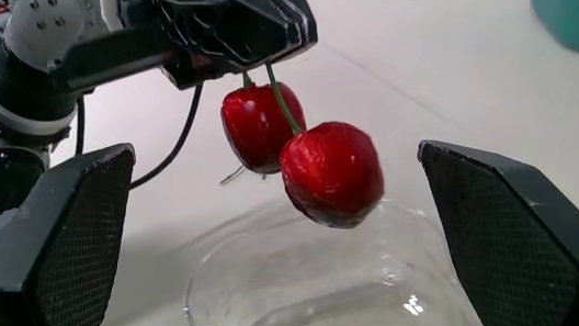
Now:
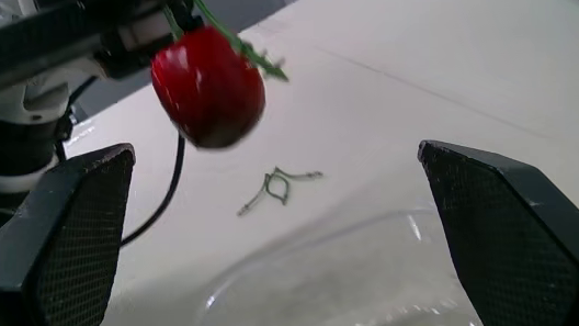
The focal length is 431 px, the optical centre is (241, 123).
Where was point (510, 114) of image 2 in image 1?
[469, 127]
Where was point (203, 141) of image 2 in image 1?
moved
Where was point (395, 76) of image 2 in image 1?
[376, 75]
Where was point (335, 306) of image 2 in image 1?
[304, 272]
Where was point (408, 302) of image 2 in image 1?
[365, 274]
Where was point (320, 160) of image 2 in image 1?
hidden
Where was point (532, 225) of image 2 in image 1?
on the gripper
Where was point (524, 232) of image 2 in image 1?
on the gripper
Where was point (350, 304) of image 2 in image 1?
[317, 272]
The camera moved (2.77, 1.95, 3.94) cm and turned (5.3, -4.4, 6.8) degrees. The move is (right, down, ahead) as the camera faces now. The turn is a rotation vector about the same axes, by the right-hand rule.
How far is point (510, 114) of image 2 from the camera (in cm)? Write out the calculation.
Same point in image 1: (469, 127)
Lens distortion: small
Without the rotation = (469, 127) rotated by (-5.3, 4.4, -6.8) degrees = (515, 138)
Disparity in y = 138 - 114 = 24 px
Pixels from centre = 138 - 123 = 15 px
Depth = (focal length · move down - pixels from centre · move ahead) / disparity = (431 · 1.95 - 15 · 3.94) / 24 = (840.45 - 59.1) / 24 = 781.35 / 24 = 32.6 cm
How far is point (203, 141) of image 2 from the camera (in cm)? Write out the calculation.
Same point in image 1: it moved, so can't triangulate
Depth by eye ≈ 10.9 cm
